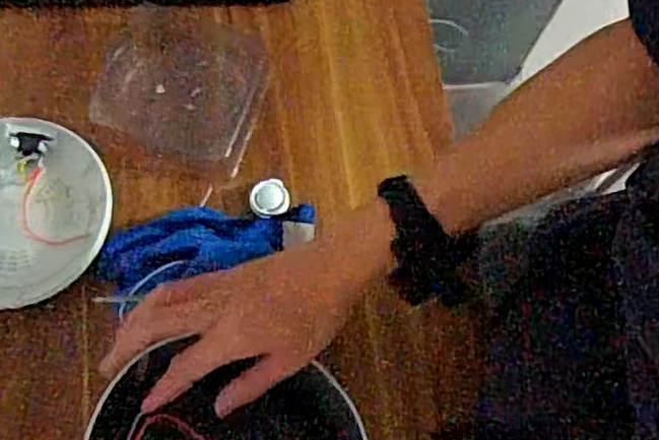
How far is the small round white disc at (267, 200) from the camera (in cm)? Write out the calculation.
Opposite edges: (248, 198), (290, 198)
True size ≈ 4.6 cm
Apparent size = 290 - 248 = 42 px
Focal length ≈ 680 px
Depth = focal length * true size / apparent size = 680 * 4.6 / 42 = 74.5 cm
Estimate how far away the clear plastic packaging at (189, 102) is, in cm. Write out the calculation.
Opposite edges: (101, 60), (258, 117)
True size ≈ 19.1 cm
Apparent size = sqrt((258 - 101)^2 + (117 - 60)^2) = 167 px
Depth = focal length * true size / apparent size = 680 * 19.1 / 167 = 77.8 cm
